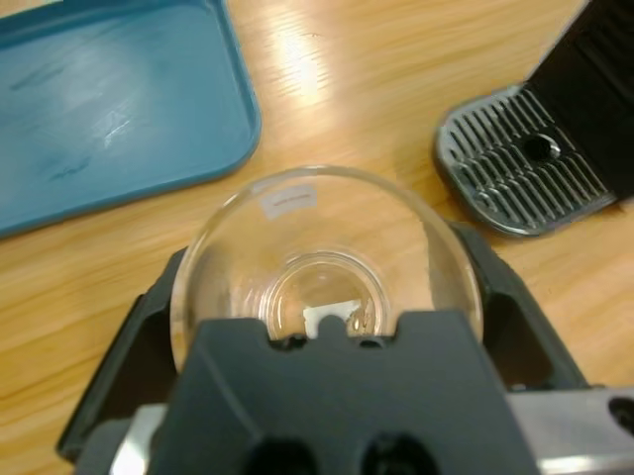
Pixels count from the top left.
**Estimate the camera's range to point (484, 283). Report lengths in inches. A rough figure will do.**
3 inches

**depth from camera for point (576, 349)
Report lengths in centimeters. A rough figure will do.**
15 centimeters

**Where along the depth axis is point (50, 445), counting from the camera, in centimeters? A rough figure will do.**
13 centimeters

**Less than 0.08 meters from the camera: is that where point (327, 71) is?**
no

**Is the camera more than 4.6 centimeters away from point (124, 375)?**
yes

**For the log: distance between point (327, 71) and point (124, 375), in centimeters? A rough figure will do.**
20 centimeters

